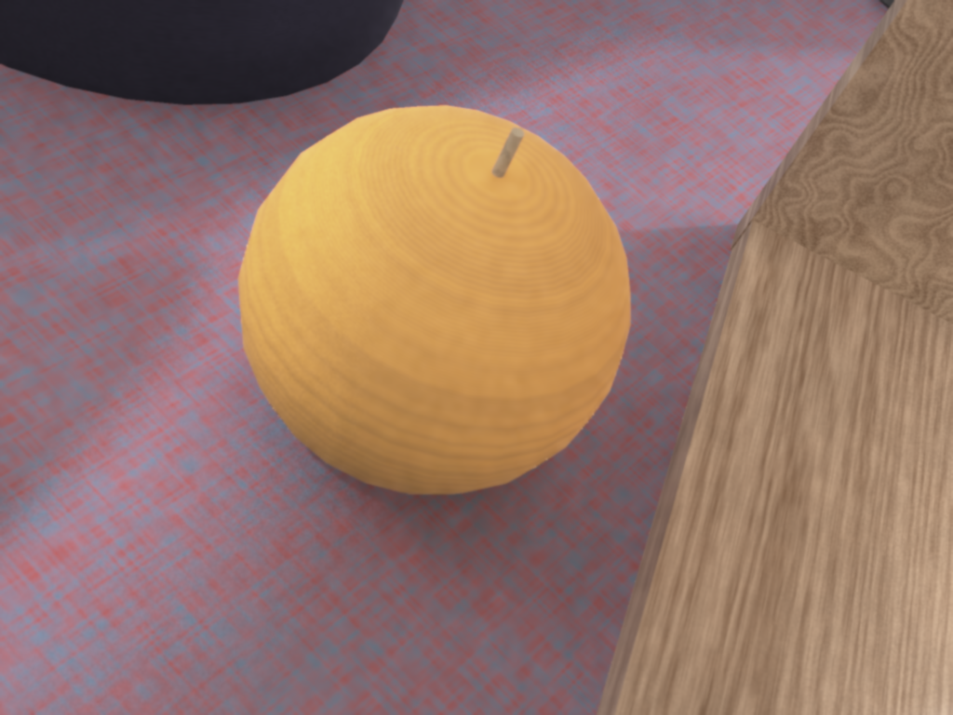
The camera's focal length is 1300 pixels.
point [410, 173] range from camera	9.2 inches
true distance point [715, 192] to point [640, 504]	4.8 inches
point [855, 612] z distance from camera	11.2 inches
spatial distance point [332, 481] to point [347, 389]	1.8 inches
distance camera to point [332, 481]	10.8 inches
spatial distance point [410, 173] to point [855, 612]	5.5 inches
